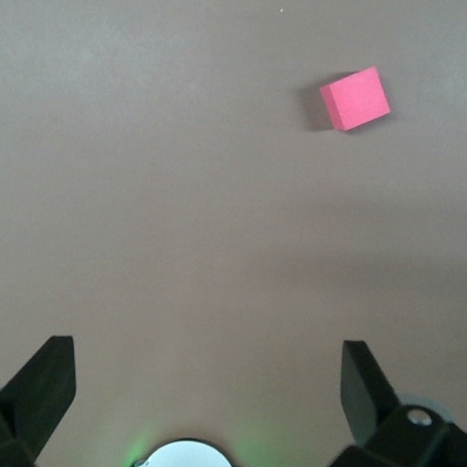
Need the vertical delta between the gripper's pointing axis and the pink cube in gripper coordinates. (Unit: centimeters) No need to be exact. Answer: up 14
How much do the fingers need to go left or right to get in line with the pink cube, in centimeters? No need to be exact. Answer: right 15
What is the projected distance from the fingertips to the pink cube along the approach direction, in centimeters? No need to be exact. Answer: 40
